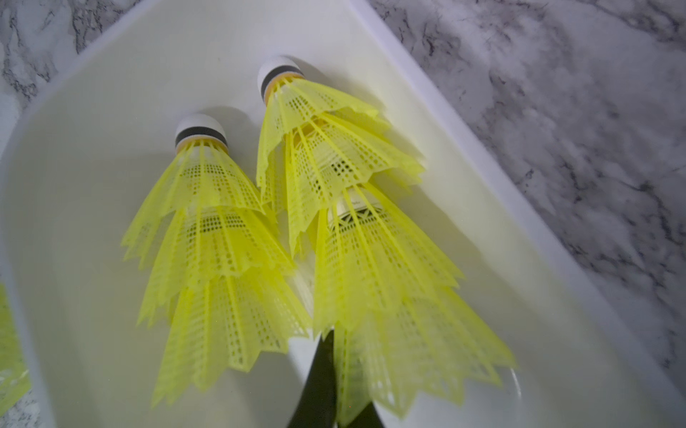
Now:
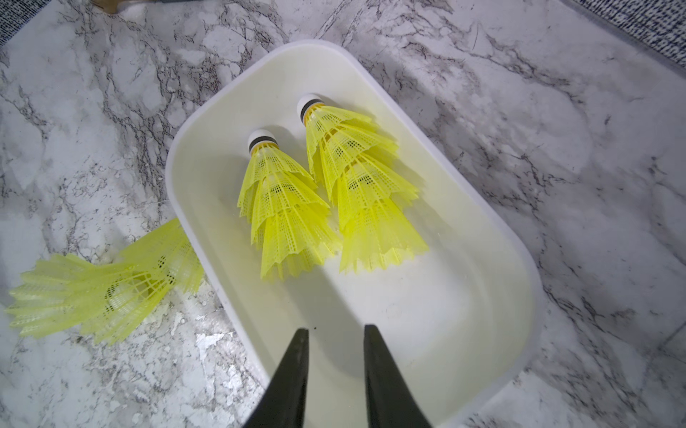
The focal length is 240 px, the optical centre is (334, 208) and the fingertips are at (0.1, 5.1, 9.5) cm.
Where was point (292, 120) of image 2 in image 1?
[253, 99]
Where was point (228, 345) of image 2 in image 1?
out of view
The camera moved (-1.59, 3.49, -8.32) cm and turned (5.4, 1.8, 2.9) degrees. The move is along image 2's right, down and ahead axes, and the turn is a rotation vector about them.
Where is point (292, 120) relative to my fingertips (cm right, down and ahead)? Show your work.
Same point in image 1: (253, 99)
Lens distortion: small
With the camera's turn undone = (253, 99) rotated by (-5.4, -1.8, -2.9) degrees = (243, 128)
Disparity in x = 243 - 292 = -49 px
Pixels from centre = 243 - 334 = -91 px
Depth = (focal length × move right - pixels from centre × move ahead) / disparity = (240 × (-1.59) - (-91) × (-8.32)) / (-49) = (-381.6 - 757.12) / (-49) = -1138.72 / (-49) = 23.2 cm
Right of the camera ≈ -4.1 cm
Down from the camera ≈ -7.9 cm
From the fingertips = (right, down, depth) - fingertips = (-4.1, -7.9, 23.2) - (0.1, 5.1, 9.5) = (-4.2, -13.0, 13.7) cm
Would closing now pinch that exact spot? no
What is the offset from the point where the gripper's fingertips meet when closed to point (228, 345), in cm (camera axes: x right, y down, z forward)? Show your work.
Same point in image 1: out of view, so can't triangulate
Estimated depth ≈ 21.1 cm
Right of the camera ≈ -9.3 cm
Down from the camera ≈ 11.3 cm
From the fingertips = (right, down, depth) - fingertips = (-9.3, 11.3, 21.1) - (0.1, 5.1, 9.5) = (-9.4, 6.2, 11.6) cm
Would closing now pinch that exact spot? no
